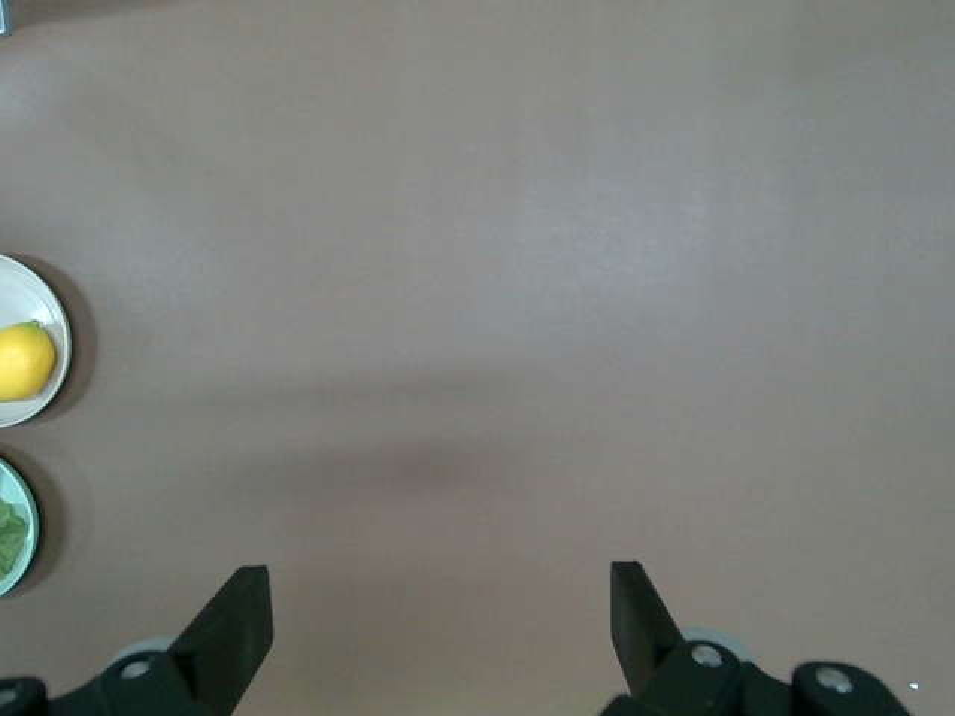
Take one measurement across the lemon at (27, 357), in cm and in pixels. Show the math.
True size ≈ 8.2 cm
Opposite edges: (27, 322), (27, 397)
Size in pixels = 397 - 322 = 75 px
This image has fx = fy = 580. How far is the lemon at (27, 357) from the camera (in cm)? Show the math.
Distance = focal length · true size / size in pixels = 580 · 8.2 / 75 = 63.4 cm
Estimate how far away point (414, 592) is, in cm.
65.5
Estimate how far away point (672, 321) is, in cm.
61.1
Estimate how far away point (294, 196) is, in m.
0.624
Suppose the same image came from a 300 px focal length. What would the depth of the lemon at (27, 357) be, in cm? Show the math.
Distance = focal length · true size / size in pixels = 300 · 8.2 / 75 = 32.8 cm
